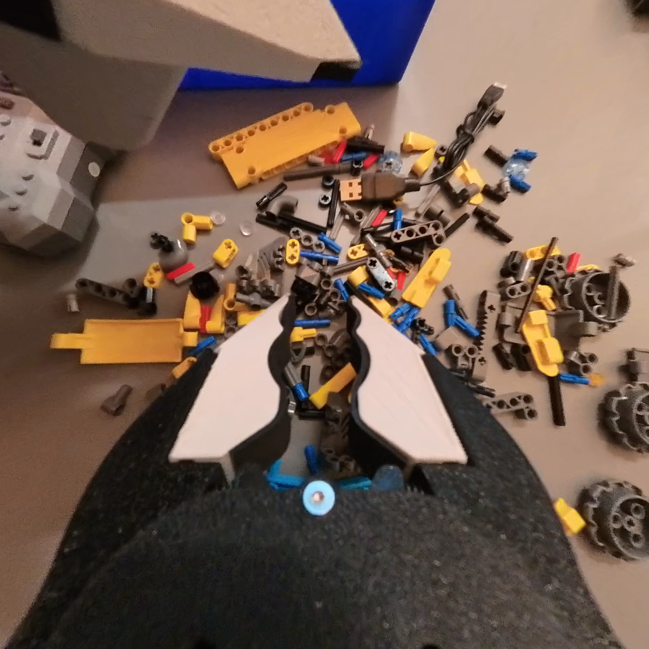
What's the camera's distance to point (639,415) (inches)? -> 6.1
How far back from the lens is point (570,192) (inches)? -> 7.3
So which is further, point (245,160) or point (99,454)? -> point (245,160)
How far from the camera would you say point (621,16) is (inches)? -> 8.3
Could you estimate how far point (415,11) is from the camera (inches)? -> 5.7
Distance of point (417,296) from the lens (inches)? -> 6.3
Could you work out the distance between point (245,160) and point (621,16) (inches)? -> 12.3
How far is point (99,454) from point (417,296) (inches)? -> 7.7
